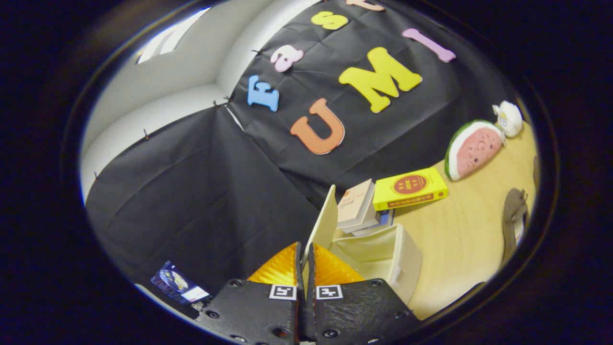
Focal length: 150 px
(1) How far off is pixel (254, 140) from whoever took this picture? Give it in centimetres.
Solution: The distance from the camera to pixel (254, 140) is 110.8 cm.
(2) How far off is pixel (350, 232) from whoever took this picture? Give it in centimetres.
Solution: The distance from the camera to pixel (350, 232) is 57.1 cm.
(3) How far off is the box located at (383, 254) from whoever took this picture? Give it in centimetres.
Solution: The distance from the camera to the box located at (383, 254) is 31.0 cm.
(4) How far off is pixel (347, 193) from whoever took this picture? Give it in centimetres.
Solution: The distance from the camera to pixel (347, 193) is 79.1 cm.
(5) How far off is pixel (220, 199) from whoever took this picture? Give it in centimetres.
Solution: The distance from the camera to pixel (220, 199) is 83.5 cm.
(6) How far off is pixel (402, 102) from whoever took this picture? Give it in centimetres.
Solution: The distance from the camera to pixel (402, 102) is 58.3 cm.
